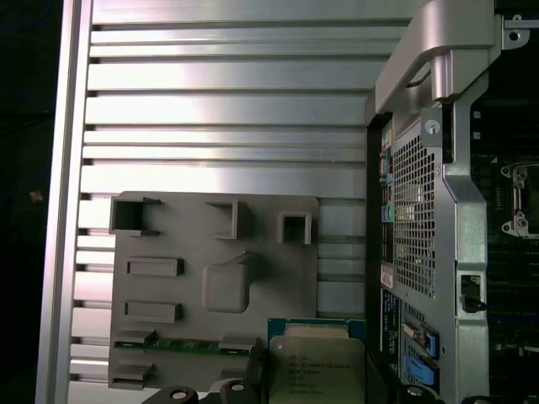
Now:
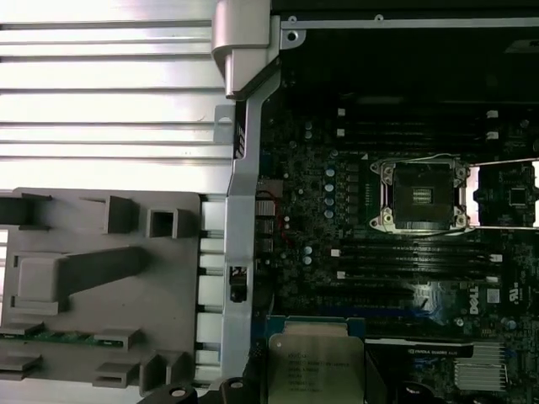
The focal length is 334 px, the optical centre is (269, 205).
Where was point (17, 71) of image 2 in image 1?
[120, 72]
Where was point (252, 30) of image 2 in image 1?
[475, 30]
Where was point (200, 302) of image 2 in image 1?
[318, 309]
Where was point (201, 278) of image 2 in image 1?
[320, 284]
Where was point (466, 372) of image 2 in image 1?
out of view
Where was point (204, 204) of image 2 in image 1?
[321, 208]
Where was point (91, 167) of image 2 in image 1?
[200, 169]
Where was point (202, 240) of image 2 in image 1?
[320, 245]
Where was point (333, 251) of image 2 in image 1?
hidden
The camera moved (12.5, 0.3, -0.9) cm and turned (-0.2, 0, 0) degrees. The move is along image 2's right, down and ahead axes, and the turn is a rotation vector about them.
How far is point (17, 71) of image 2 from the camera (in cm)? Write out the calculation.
Match in image 1: (120, 72)
Lens distortion: small
With the camera's turn undone = (120, 72) rotated by (0.2, 0, 0) degrees = (120, 71)
Shift in x = 120 - 17 = 103 px
Pixels from centre = 120 - 269 = -149 px
Depth = (focal length * move right - pixels from centre * move ahead) / shift = (334 * 12.5 - (-149) * (-0.9)) / 103 = (4175 - 134.1) / 103 = 4040.9 / 103 = 39.2 cm
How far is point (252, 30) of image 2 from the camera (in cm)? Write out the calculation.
Match in image 1: (475, 30)
Lens distortion: small
With the camera's turn undone = (475, 30) rotated by (0.2, 0, 0) degrees = (475, 29)
Shift in x = 475 - 252 = 223 px
Pixels from centre = 475 - 269 = 206 px
Depth = (focal length * move right - pixels from centre * move ahead) / shift = (334 * 12.5 - 206 * (-0.9)) / 223 = (4175 - (-185.4)) / 223 = 4360.4 / 223 = 19.6 cm
